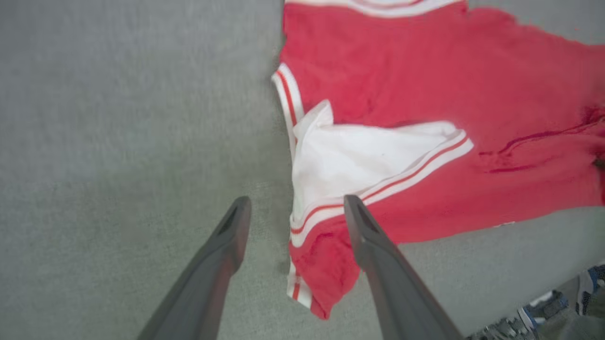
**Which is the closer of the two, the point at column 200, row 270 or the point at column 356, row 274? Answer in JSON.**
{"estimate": "point at column 200, row 270"}

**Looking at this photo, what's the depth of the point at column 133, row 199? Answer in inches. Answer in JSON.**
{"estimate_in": 6.6}

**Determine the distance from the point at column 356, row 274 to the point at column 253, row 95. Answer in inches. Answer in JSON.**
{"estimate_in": 6.8}

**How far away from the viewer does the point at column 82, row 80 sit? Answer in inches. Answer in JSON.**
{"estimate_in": 6.9}

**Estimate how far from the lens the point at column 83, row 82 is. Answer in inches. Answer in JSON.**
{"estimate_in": 6.9}

